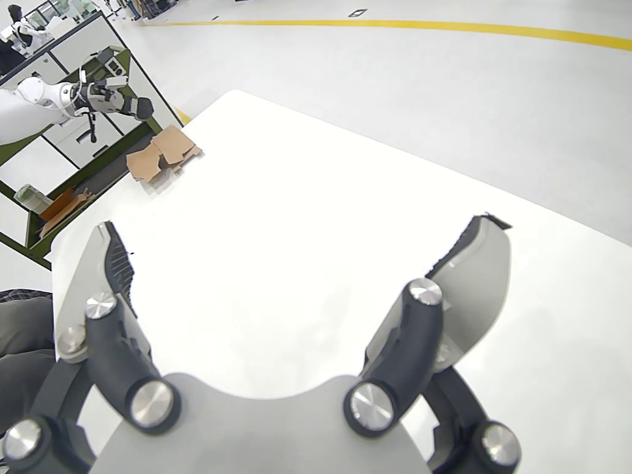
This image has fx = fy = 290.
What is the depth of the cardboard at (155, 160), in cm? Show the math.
Physical size ~ 14.6 cm
Endpoints: (133, 176), (188, 137)
Apparent size = sqrt((188 - 133)**2 + (176 - 137)**2) = 67 px
Distance = focal length * physical size / apparent size = 290 * 14.6 / 67 = 63.2 cm
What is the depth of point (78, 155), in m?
1.69
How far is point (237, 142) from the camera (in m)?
0.60
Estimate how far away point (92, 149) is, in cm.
171.1
